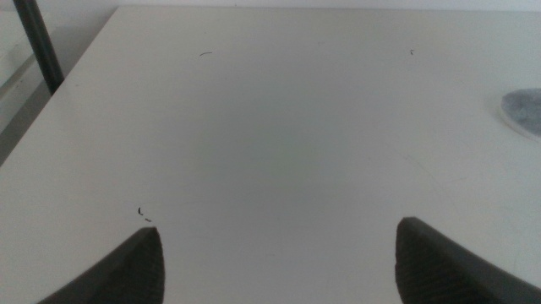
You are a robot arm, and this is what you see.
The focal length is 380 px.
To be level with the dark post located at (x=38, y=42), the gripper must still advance 292 mm.
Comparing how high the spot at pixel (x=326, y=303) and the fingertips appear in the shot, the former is lower.
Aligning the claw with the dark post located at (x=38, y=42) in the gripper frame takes 232 mm to the left and 38 mm up.
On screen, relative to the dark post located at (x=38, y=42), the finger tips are lower.
